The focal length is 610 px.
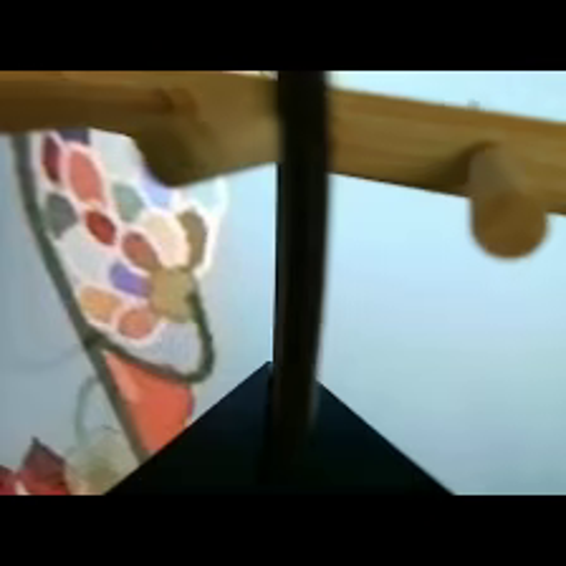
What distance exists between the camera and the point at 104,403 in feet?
0.816
